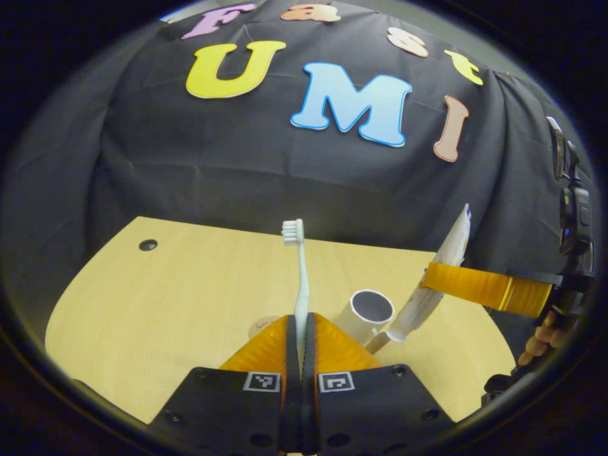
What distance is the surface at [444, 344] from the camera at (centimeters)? 33 cm
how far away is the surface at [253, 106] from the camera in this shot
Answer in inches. 23 in
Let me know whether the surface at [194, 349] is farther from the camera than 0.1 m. yes
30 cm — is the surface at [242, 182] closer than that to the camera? no
